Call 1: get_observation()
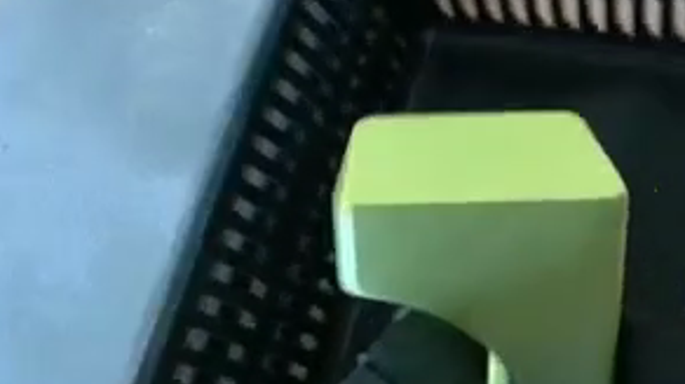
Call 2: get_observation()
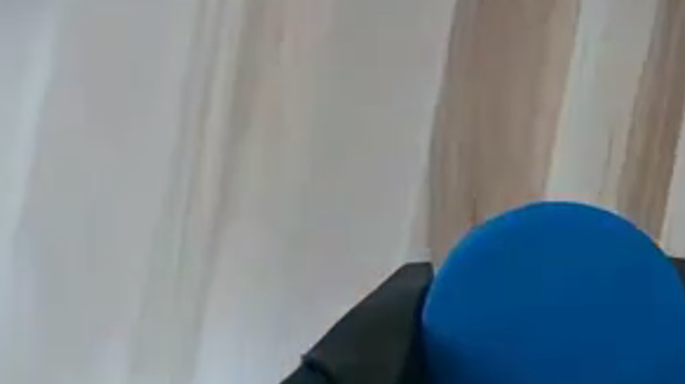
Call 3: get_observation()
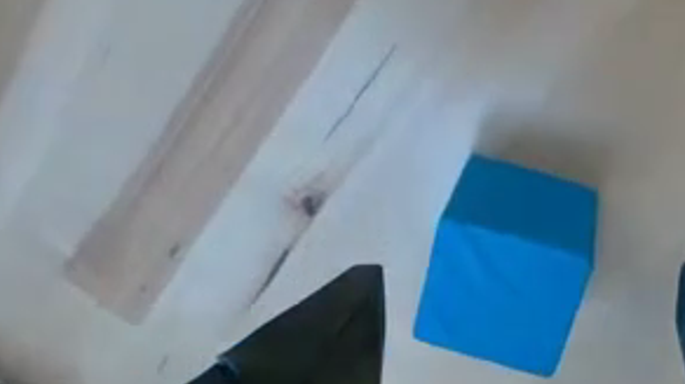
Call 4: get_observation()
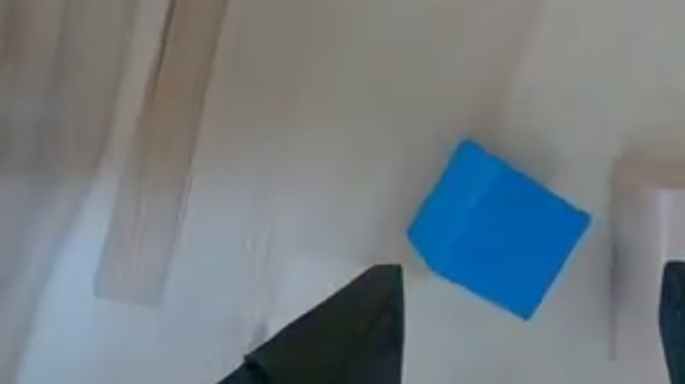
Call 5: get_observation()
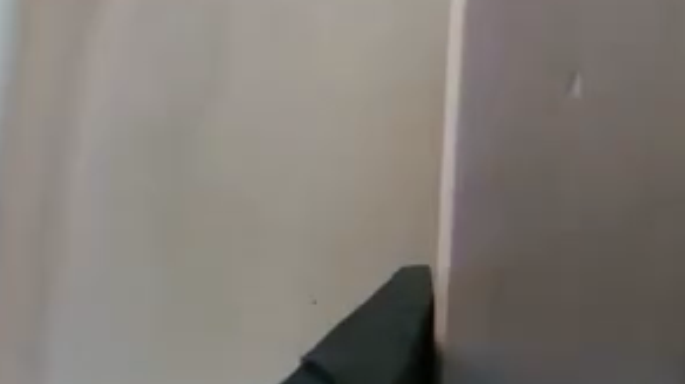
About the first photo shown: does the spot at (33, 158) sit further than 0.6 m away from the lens yes
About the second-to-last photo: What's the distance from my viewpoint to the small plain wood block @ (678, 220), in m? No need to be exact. 0.20 m
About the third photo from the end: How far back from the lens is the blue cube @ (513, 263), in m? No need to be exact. 0.14 m
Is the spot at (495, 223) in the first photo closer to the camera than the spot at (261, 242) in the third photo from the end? yes
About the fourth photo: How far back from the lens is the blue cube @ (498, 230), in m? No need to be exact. 0.17 m
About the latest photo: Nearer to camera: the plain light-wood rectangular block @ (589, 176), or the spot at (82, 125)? the plain light-wood rectangular block @ (589, 176)
